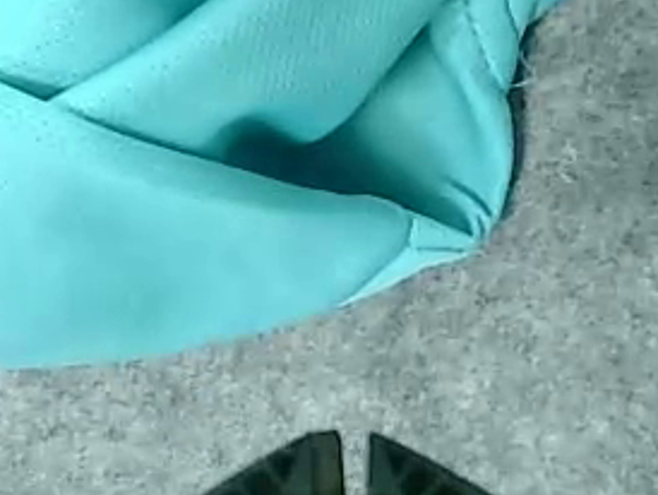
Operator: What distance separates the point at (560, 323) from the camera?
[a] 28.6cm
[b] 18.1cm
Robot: [b]
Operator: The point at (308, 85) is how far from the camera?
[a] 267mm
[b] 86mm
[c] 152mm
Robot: [c]
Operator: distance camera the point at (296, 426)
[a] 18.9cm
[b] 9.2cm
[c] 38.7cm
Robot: [a]
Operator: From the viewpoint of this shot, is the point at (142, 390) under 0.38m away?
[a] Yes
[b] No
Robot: [a]
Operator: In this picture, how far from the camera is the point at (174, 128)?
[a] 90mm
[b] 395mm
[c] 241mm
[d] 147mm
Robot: [d]
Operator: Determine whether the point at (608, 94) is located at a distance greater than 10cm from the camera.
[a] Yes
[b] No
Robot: [a]
